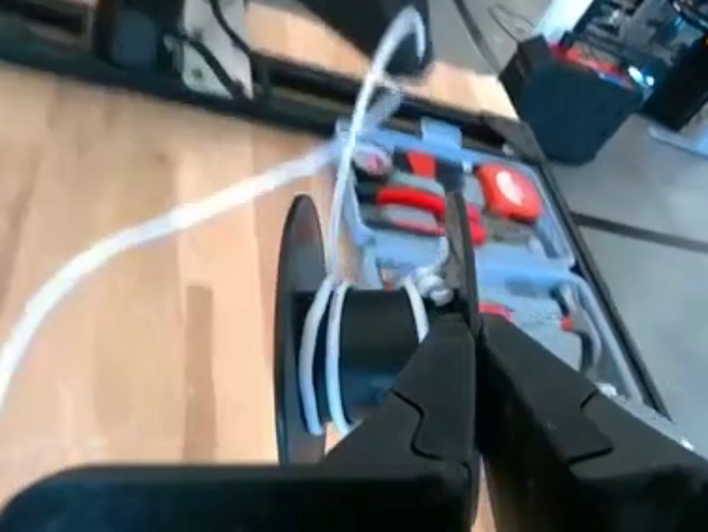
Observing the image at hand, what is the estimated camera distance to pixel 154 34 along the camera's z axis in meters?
0.429

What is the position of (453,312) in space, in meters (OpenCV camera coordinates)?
(0.018, 0.009, 0.110)

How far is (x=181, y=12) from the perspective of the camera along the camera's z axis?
0.431 metres

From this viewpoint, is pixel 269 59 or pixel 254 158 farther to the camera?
pixel 269 59

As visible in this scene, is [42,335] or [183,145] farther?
[183,145]

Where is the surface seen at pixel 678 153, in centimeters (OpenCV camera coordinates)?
(169.1, -58.5, 297.6)

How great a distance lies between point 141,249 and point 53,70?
160 millimetres

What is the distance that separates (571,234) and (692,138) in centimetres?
315.7

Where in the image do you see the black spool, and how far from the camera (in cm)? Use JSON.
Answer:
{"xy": [344, 358], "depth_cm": 11.9}

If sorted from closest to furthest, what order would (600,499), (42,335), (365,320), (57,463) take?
(600,499), (365,320), (57,463), (42,335)

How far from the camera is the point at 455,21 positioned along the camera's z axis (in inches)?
111.28

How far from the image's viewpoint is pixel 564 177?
7.683 ft

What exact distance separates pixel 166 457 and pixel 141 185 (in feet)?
0.599

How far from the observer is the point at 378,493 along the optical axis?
0.114ft

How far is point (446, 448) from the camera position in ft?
0.198

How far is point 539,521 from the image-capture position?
0.066m

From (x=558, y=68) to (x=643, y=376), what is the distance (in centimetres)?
179.0

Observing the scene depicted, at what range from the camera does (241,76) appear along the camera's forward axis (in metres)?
0.479
